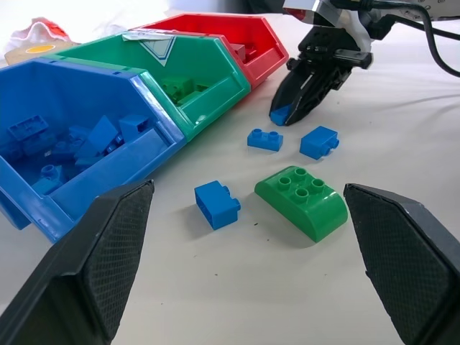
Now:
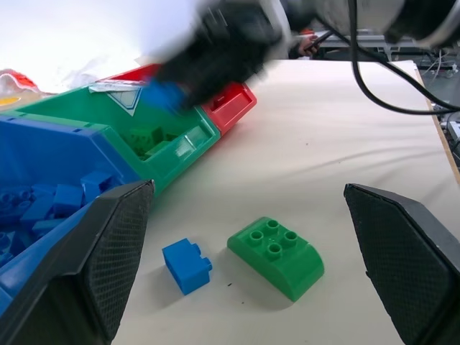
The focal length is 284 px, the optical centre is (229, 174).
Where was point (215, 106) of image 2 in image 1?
[247, 60]
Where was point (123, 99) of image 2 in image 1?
[155, 48]
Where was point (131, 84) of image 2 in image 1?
[164, 33]
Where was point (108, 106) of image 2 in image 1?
[140, 55]
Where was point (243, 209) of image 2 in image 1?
[271, 159]
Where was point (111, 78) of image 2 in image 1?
[144, 27]
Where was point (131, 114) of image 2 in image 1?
[163, 64]
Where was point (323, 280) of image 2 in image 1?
[347, 226]
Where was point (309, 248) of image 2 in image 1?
[335, 195]
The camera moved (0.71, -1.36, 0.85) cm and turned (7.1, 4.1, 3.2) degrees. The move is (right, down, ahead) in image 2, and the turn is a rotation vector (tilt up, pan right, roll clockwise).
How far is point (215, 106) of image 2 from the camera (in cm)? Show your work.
In image 1: (247, 60)
Lens distortion: small
With the camera's turn undone = (247, 60) rotated by (-7.1, -4.1, -3.2) degrees = (221, 99)
Disparity in y = 99 - 106 = -7 px, too small to triangulate
Depth ≈ 34.6 cm
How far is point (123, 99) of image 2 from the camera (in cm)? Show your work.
In image 1: (155, 48)
Lens distortion: small
With the camera's turn undone = (155, 48) rotated by (-7.1, -4.1, -3.2) degrees = (131, 91)
Disparity in x = 131 - 123 = 8 px, too small to triangulate
Depth ≈ 32.8 cm
